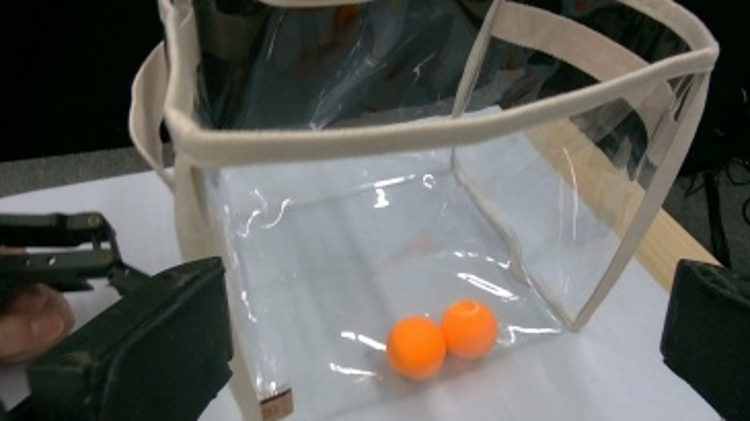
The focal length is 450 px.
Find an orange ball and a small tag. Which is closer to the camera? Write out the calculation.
Orange ball: pixel (416, 341), depth ≈ 28.8 cm
Small tag: pixel (276, 405), depth ≈ 23.9 cm
Compare the depths: 23.9 < 28.8
Answer: small tag
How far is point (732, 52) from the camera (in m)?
1.226
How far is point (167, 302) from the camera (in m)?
0.068
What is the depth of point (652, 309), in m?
0.364
